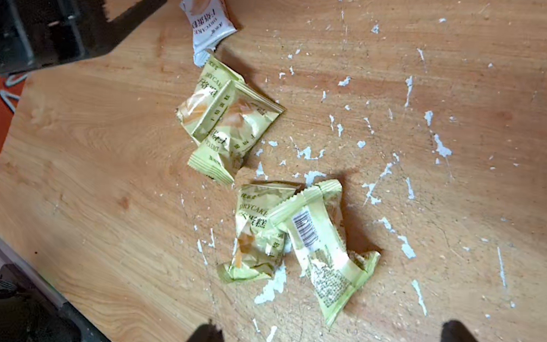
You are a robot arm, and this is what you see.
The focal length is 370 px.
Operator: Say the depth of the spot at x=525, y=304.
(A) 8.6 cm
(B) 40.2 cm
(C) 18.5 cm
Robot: (C)
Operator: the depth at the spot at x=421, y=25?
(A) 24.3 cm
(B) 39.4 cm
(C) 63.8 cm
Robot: (A)
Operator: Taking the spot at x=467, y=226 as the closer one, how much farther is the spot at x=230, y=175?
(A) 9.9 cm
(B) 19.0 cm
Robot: (A)
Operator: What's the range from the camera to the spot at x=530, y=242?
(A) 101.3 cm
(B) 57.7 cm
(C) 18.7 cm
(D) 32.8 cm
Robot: (C)
